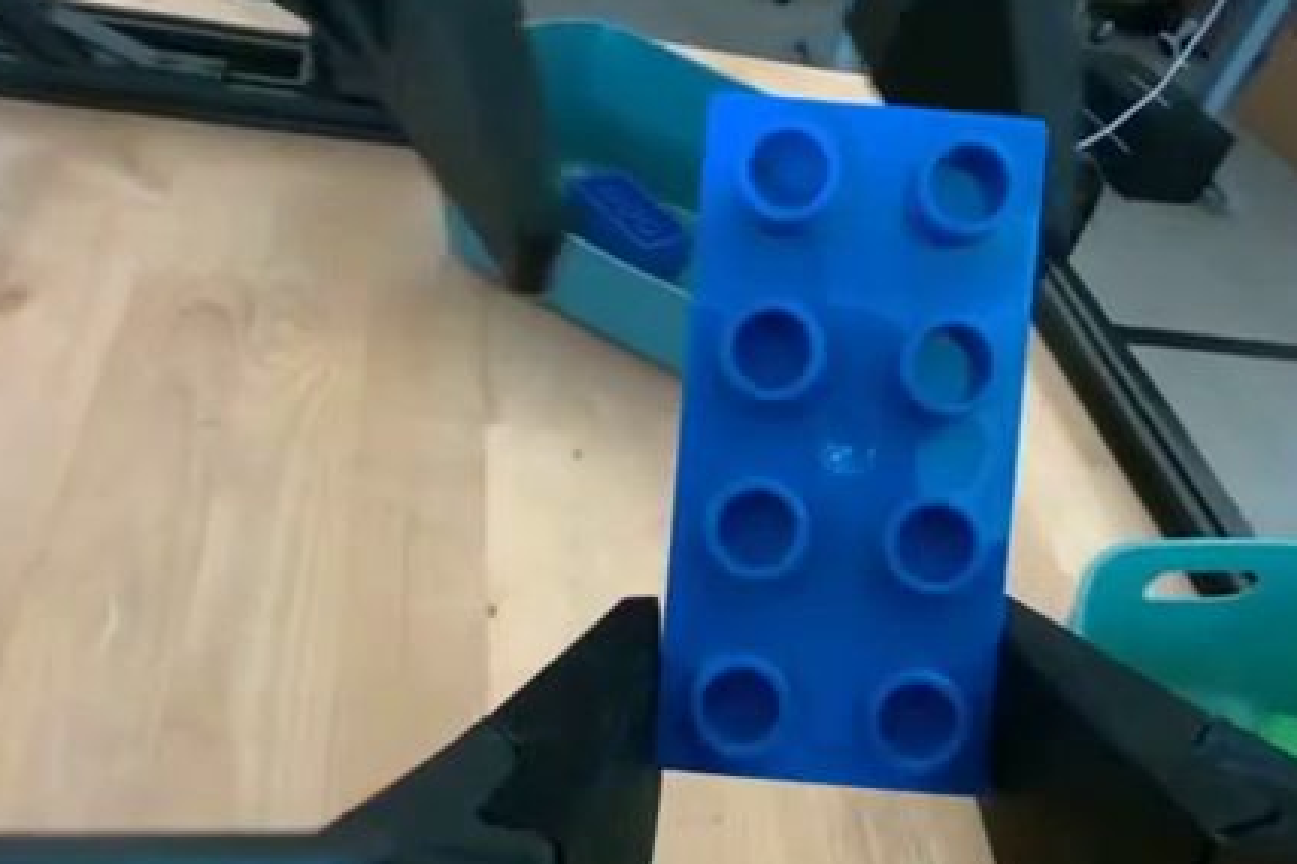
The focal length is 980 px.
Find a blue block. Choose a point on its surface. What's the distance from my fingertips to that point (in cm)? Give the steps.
Where the fingertips would meet: at (806, 631), depth ≈ 10.9 cm
Blue block: at (871, 204), depth ≈ 9.0 cm
Ahead = object depth - fingertip depth = 9.0 - 10.9 = -1.9 cm
Right of the fingertips ≈ 0.4 cm
Down from the fingertips ≈ -4.2 cm
Distance = √(ahead² + right² + down²) = √((-1.9)² + 0.4² + (-4.2)²) = 4.6 cm
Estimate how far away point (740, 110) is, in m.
0.089
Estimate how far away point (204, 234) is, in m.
0.430
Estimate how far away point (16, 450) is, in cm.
33.0
